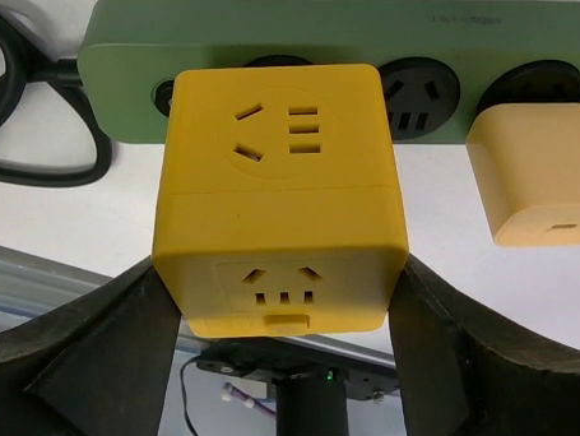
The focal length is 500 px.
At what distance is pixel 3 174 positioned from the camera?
0.234 m

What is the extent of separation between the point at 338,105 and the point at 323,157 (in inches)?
0.69

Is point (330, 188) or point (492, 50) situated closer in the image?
point (330, 188)

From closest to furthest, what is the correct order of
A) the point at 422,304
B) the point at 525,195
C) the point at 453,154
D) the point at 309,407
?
the point at 422,304 < the point at 525,195 < the point at 453,154 < the point at 309,407

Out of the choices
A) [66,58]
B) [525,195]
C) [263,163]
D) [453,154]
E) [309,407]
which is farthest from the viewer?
[309,407]

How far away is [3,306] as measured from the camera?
361 millimetres

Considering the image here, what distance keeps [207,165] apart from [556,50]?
4.77 inches

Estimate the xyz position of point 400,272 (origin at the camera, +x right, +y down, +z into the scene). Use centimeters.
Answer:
(2.7, 1.3, 12.1)

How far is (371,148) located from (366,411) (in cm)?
55.3

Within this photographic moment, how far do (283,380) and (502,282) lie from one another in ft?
0.666

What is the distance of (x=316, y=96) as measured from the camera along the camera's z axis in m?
0.133

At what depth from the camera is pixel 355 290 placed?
0.426ft

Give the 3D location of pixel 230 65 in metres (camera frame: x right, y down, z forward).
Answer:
(-0.020, -0.050, 0.161)

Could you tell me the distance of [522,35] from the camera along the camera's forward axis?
0.529 ft

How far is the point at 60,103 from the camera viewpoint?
0.207 metres

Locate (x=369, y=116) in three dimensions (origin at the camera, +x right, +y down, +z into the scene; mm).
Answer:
(21, -27, 130)

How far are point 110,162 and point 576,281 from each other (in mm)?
320

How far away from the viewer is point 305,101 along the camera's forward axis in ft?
0.433

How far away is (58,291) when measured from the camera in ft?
1.118

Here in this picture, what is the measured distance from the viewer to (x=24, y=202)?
0.262 m

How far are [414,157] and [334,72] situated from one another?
0.114 meters

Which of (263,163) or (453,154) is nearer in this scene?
(263,163)

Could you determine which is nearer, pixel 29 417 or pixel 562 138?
pixel 29 417
